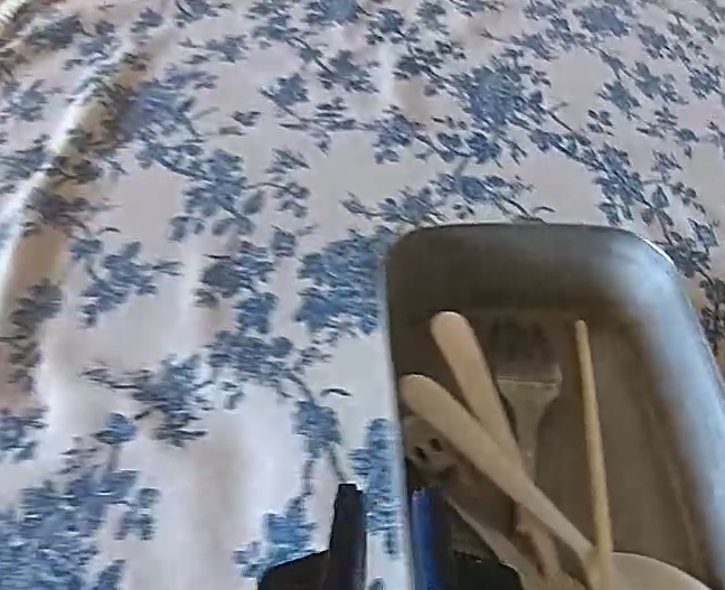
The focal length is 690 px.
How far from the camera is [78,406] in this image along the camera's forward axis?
0.28m

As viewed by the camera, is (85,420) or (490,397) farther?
(85,420)

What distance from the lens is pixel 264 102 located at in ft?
1.44

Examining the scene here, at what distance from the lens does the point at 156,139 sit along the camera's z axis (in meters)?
0.41

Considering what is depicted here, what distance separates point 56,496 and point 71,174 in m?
0.21

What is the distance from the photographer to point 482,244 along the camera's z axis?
0.928ft

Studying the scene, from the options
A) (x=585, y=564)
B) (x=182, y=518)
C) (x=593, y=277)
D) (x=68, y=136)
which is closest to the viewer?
(x=585, y=564)

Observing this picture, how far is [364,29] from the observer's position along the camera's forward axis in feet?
1.68

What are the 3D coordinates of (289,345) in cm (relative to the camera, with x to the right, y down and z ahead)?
(-3.3, 2.2, 30.4)

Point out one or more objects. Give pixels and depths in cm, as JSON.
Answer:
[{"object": "metal tray", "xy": [687, 406], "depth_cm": 25.4}, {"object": "cloth-covered worktop", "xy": [124, 202], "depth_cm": 37.1}, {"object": "spoons", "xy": [482, 414], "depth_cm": 24.3}]

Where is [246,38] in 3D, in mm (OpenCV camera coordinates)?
(-90, -198, 501)

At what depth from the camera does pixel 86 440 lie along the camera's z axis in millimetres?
266

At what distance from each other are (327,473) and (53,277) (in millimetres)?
180

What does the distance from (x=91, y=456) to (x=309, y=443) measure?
0.09m

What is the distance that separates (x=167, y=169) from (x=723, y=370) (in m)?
0.32

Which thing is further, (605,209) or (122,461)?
(605,209)

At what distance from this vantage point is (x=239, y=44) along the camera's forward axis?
0.50m

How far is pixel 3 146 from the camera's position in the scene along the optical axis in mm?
411
